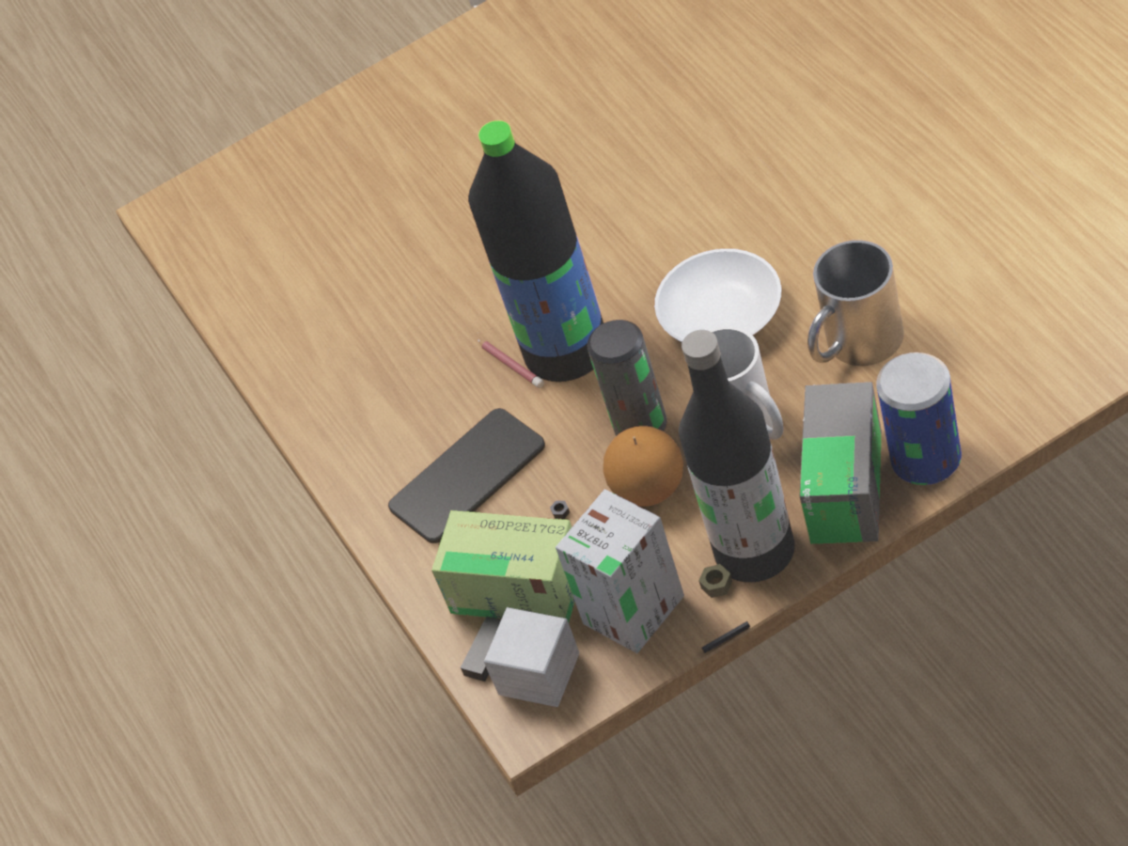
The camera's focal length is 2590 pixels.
Distance of the bottle at <534, 256> from camera < 3 ft? (yes/no)
no
What distance is the mug at <856, 305> from the camera at in feet?
8.0 ft
how far behind the box at <620, 571>, depth-wise, is the spot at pixel <1003, 160> in feet?
1.2 ft
What depth would a depth sensor at the camera report for the spot at pixel <39, 778> in feet?
11.6 ft
So how far away from us is the spot at pixel <559, 562> in this picture in feet?
7.7 ft
Seen from the camera, which is farther off, the spot at pixel <791, 504> or the spot at pixel <947, 640>?
the spot at pixel <947, 640>
Distance between the box at <620, 571> and the bottle at <534, 256> please
Give it in feet.
1.1 ft
